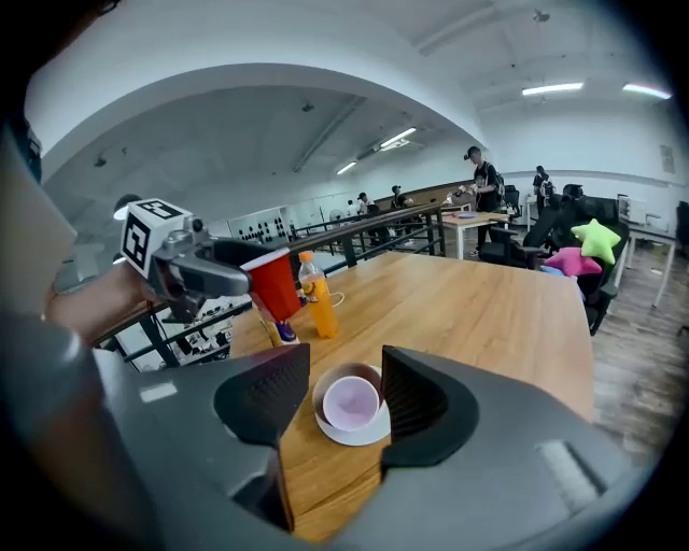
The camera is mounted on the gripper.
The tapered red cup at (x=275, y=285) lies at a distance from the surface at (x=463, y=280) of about 0.64 m.
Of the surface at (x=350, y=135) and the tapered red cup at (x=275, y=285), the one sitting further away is the surface at (x=350, y=135).
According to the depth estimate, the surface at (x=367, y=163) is 5.52 m from the camera.
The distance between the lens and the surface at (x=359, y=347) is 0.38 m.
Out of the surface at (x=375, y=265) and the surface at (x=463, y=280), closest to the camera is the surface at (x=463, y=280).
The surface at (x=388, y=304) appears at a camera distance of 0.52 m.
